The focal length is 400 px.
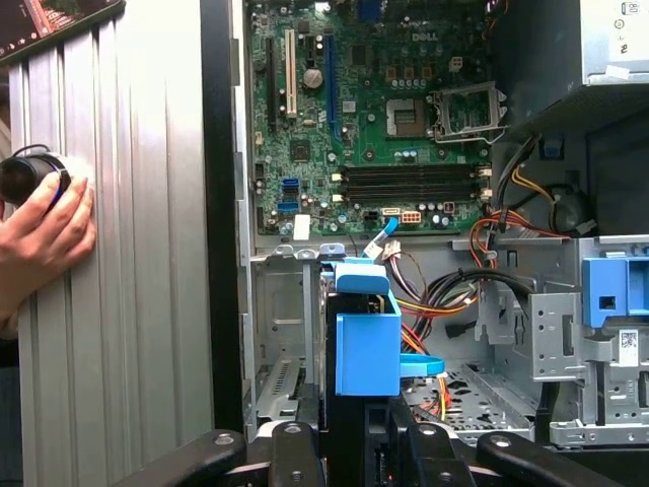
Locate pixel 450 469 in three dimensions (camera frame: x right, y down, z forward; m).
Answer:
(0.028, 0.049, 0.088)

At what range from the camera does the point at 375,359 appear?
0.405ft

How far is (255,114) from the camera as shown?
16.33 inches

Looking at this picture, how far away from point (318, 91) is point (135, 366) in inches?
14.05

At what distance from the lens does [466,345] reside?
431 millimetres

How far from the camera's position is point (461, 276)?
37.6cm

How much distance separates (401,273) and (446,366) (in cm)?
11.6

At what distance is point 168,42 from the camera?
1.430 feet

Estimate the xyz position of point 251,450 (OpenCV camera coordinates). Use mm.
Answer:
(-20, 54, 107)

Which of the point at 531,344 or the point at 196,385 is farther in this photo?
the point at 196,385

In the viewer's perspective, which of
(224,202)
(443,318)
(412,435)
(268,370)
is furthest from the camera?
(443,318)

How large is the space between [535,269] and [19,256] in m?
0.473

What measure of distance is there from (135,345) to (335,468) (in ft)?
1.238

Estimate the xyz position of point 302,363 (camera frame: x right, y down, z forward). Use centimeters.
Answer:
(-2.3, 11.8, 41.4)

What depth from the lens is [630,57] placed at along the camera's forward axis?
27.1 cm

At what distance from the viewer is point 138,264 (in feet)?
1.443

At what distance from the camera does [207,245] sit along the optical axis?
26.1cm

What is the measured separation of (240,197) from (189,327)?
9.15 inches

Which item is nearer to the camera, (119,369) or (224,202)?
(224,202)

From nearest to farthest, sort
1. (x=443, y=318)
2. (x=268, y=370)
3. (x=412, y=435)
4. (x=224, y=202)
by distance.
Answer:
(x=412, y=435) → (x=224, y=202) → (x=268, y=370) → (x=443, y=318)

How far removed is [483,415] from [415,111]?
11.46 inches

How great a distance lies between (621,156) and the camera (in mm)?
370
